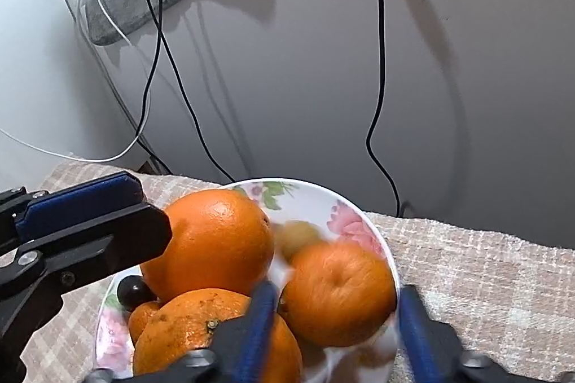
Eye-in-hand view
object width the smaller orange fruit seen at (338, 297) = 0.035 m
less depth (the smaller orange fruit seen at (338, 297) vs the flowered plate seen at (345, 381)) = The smaller orange fruit
